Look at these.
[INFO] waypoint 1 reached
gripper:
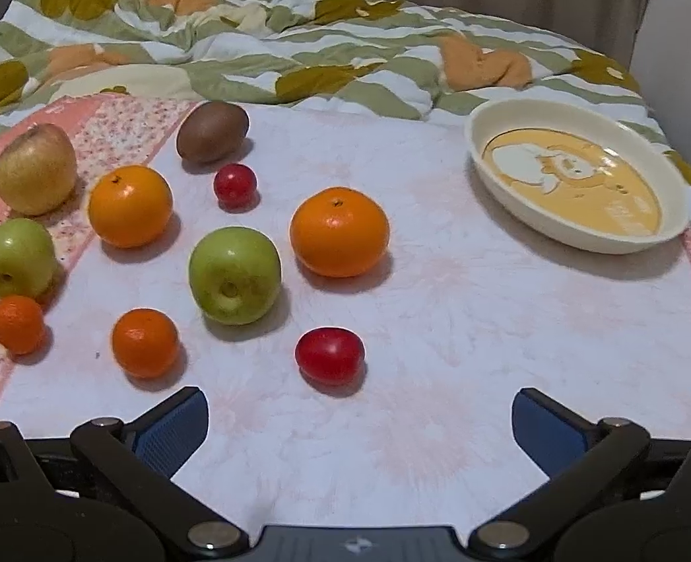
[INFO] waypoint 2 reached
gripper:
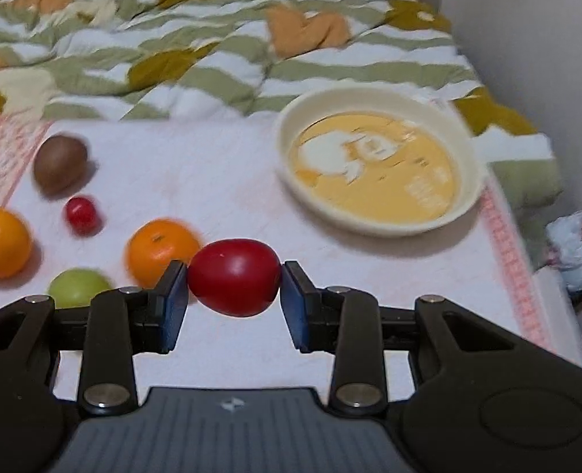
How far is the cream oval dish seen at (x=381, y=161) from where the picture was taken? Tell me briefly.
16.0 inches, roughly.
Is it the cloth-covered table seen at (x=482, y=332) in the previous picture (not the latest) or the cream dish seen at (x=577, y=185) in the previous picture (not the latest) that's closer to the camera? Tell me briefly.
The cloth-covered table is nearer the lens.
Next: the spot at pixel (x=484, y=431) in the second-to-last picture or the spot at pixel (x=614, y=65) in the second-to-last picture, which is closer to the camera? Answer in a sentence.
The nearer one is the spot at pixel (x=484, y=431) in the second-to-last picture.
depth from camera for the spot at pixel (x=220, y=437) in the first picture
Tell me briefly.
The depth is 9.1 inches.
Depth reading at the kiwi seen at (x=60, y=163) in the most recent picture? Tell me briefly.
It's roughly 13.5 inches from the lens.
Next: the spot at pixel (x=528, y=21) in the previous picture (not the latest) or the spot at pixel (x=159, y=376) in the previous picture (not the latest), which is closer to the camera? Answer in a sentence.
It's the spot at pixel (x=159, y=376) in the previous picture (not the latest).
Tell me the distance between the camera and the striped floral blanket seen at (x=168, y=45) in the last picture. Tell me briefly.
Roughly 34.7 inches from the viewpoint.
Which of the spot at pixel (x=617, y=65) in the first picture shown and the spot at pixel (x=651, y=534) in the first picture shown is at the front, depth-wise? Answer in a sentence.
The spot at pixel (x=651, y=534) in the first picture shown is closer.
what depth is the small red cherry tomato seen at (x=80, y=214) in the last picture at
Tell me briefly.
Its depth is about 12.7 inches.
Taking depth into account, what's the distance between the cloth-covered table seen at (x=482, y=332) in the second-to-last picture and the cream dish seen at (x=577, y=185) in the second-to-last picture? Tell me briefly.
Close to 7.3 inches.
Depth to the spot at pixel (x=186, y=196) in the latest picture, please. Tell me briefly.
It's 14.6 inches away.
